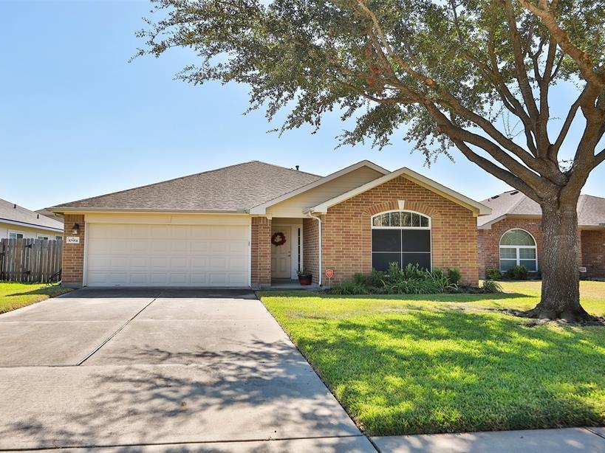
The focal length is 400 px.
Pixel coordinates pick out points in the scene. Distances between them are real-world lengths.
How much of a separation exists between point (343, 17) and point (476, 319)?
6.25 m

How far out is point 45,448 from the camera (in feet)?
8.77

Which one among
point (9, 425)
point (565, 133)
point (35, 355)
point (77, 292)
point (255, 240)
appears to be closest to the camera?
point (9, 425)

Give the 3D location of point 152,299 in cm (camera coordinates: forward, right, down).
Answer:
(1022, -388, 188)

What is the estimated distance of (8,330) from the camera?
624 centimetres

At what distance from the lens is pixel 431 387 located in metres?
3.84

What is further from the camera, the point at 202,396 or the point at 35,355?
the point at 35,355

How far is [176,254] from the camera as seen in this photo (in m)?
13.3

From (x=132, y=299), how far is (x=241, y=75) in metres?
6.14

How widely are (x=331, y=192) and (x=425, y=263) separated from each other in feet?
12.8

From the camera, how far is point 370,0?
730 centimetres

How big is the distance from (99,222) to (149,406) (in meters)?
11.1

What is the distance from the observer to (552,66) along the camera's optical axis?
9.39 meters

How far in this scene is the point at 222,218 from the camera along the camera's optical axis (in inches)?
529

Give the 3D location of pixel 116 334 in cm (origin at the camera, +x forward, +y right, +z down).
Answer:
(609, -288, 167)

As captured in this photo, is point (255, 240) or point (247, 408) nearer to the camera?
point (247, 408)

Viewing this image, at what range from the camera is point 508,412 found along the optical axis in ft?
11.0

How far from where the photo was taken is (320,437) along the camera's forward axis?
298 cm

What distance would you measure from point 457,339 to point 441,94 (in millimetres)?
5502

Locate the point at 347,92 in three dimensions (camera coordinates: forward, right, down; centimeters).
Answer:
(1007, 110, -331)

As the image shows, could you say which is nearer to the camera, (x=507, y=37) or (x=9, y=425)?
(x=9, y=425)

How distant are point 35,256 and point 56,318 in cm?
930

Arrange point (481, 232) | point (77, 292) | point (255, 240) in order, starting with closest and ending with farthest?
point (77, 292), point (255, 240), point (481, 232)
